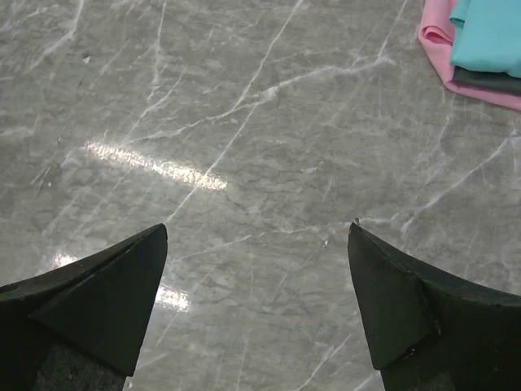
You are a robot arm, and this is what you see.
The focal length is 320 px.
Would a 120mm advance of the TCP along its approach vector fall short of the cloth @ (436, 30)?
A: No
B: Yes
B

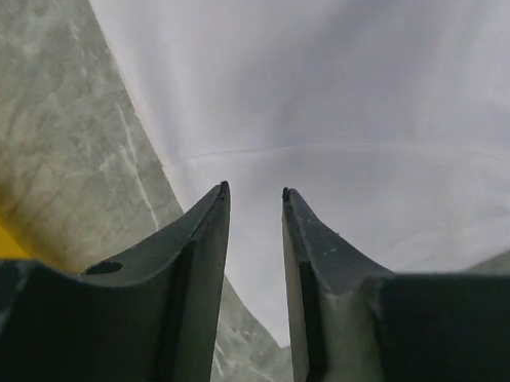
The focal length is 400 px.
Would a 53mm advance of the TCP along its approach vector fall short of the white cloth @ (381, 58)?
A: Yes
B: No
A

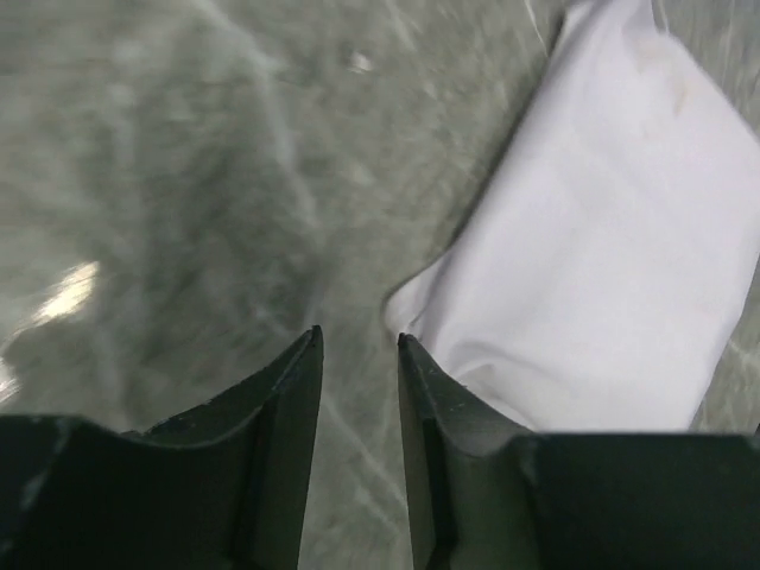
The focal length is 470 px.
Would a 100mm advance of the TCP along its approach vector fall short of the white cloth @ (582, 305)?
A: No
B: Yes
A

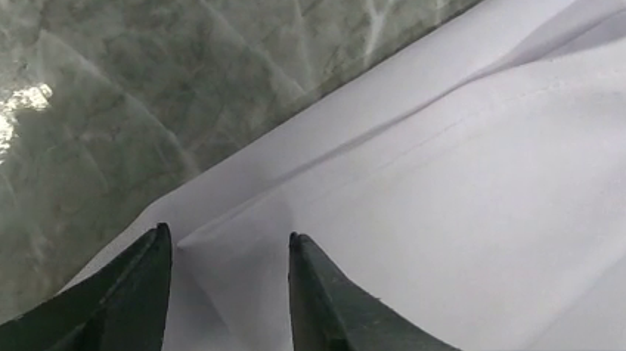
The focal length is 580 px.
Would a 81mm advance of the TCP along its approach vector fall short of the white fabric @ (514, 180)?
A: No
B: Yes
A

